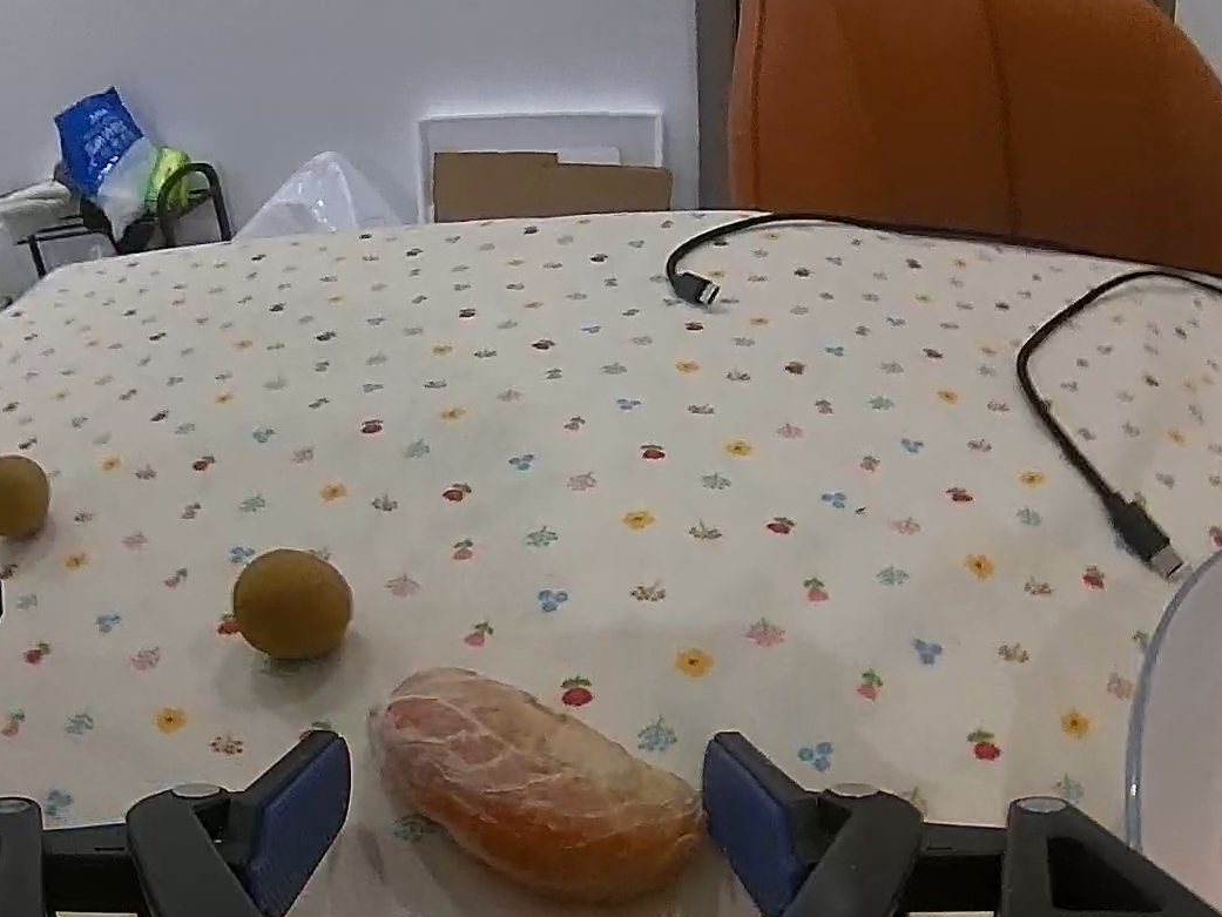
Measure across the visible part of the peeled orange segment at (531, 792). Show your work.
Physical size ≈ 6.1 cm
Opposite edges: (385, 707), (678, 878)
Size in the image = √((678 - 385)² + (878 - 707)²) = 339 px
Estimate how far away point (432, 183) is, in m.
1.545
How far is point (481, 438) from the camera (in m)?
0.262
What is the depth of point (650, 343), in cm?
30.3
